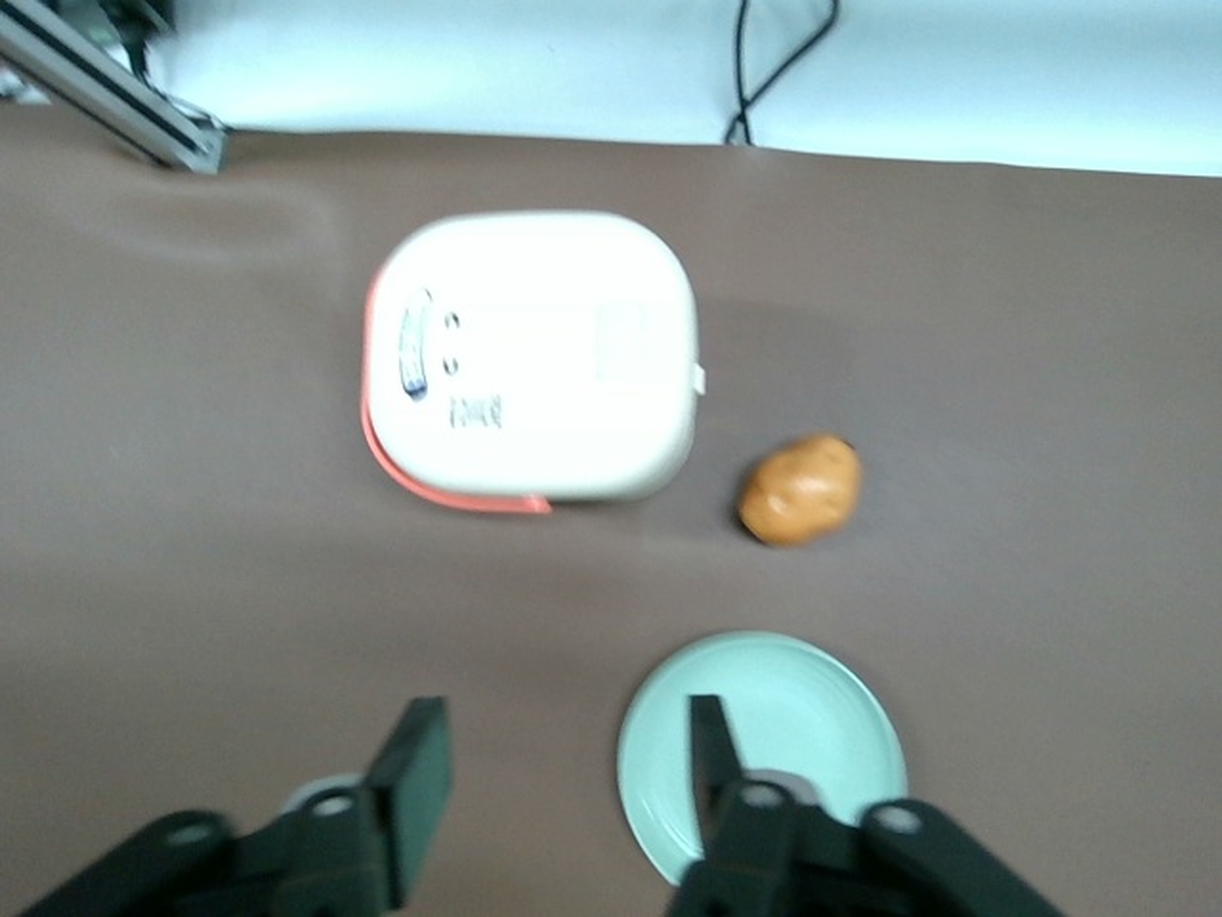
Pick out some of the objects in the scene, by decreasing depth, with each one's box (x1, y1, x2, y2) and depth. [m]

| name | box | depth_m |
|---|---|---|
| light green plate | [619, 632, 907, 885] | 0.550 |
| brown potato | [739, 434, 861, 546] | 0.516 |
| white plastic box | [363, 212, 705, 512] | 0.401 |

